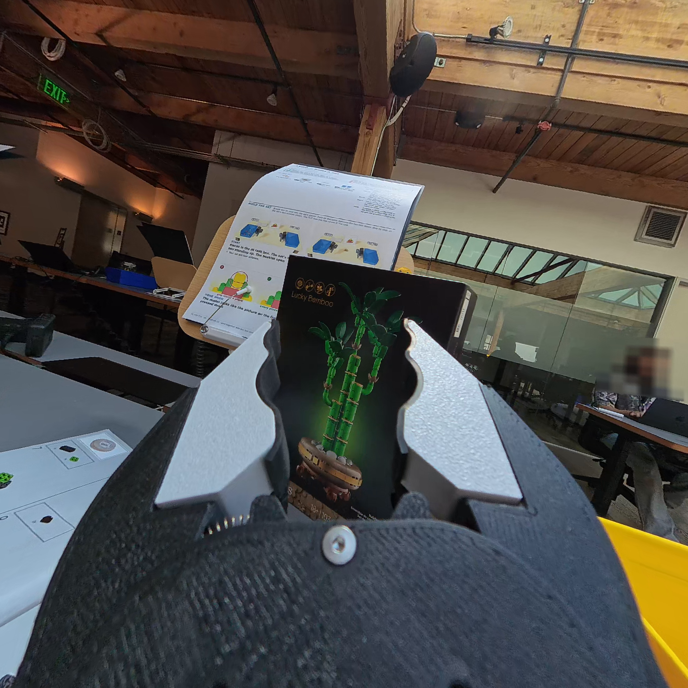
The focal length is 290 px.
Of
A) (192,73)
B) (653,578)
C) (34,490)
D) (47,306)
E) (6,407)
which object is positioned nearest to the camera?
(653,578)

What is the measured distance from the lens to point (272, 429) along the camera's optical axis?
0.076m

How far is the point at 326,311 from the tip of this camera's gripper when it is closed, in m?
0.139

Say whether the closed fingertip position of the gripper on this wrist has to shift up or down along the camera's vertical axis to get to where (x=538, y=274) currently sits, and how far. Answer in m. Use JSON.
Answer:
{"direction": "up", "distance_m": 0.893}

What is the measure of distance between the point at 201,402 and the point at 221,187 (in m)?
5.953

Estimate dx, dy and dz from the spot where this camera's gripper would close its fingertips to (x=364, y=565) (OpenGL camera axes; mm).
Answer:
(5, -50, 105)

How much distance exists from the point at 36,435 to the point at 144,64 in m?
5.510

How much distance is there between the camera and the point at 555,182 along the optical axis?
11.636ft

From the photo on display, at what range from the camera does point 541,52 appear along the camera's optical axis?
2.384 metres

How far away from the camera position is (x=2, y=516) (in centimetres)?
21.8

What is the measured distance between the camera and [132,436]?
0.360 meters

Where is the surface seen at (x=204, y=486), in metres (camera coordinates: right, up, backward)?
(-0.031, -0.031, -0.063)

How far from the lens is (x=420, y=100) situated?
3192mm

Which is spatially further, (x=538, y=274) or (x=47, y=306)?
(x=538, y=274)

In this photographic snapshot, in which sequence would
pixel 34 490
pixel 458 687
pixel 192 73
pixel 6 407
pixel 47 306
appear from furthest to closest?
pixel 192 73 > pixel 47 306 > pixel 6 407 > pixel 34 490 > pixel 458 687

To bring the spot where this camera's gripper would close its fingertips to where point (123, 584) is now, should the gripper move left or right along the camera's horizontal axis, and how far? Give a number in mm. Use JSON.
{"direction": "left", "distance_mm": 36}

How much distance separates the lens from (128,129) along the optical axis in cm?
489.3

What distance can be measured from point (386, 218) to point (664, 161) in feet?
15.387

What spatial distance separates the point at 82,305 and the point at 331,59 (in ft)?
9.987

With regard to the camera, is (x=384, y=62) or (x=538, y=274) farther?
(x=538, y=274)

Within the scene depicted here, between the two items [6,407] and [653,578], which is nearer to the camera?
[653,578]

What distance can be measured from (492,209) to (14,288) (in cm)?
492.6

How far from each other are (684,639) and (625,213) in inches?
191.37

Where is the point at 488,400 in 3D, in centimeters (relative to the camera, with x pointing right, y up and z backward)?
(4.3, -1.7, -8.6)

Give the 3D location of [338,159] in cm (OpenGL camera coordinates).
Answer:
(-7.9, 279.2, -436.3)

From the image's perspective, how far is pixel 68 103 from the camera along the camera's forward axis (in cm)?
414.8

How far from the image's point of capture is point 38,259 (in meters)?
2.047
